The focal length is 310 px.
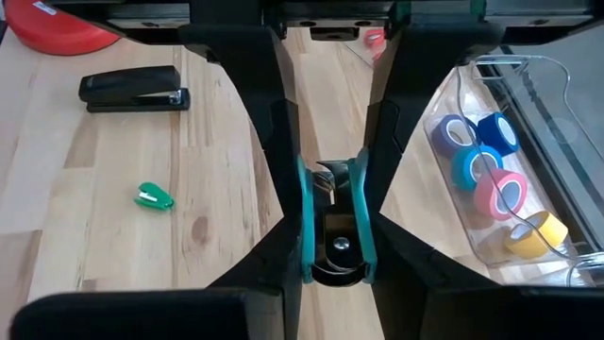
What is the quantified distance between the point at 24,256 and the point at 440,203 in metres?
0.471

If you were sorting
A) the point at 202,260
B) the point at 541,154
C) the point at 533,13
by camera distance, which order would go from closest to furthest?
the point at 533,13 → the point at 202,260 → the point at 541,154

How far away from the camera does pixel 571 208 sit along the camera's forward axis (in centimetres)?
41.1

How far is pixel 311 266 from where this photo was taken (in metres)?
0.092

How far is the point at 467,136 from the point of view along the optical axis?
1.446 feet

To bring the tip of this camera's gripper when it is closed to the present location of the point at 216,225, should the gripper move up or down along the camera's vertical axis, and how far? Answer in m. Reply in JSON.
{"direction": "down", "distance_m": 0.043}

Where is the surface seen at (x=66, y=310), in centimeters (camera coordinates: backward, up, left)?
(-3.6, -1.7, 2.9)

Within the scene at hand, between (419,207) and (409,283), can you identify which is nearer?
(409,283)

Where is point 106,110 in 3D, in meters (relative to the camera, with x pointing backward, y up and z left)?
(-0.387, 0.077, 0.255)

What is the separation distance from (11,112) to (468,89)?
2.141 ft

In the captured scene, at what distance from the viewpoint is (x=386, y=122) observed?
0.108 meters

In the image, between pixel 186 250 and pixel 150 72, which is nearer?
pixel 186 250

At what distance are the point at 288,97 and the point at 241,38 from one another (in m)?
0.027

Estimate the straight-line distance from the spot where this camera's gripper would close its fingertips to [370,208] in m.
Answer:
0.017

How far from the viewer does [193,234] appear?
1.111 ft

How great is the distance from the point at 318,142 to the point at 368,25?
0.305 meters

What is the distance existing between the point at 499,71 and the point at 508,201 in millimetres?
242

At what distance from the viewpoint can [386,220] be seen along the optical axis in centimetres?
9.7

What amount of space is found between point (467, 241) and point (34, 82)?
1.944 ft

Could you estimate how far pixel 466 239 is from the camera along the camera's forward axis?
1.270 feet

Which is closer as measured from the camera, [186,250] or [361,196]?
[361,196]

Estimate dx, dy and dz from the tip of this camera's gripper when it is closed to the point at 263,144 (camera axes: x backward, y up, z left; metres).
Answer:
(-0.005, 0.028, 0.026)

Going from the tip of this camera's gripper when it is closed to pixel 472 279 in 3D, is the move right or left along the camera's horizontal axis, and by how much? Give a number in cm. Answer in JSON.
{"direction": "right", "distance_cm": 2.3}

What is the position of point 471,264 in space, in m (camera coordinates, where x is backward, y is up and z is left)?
(-0.373, -0.115, -0.201)

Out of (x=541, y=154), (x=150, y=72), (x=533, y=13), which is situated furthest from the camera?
(x=541, y=154)

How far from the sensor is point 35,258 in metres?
0.304

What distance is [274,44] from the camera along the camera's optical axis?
0.096 meters
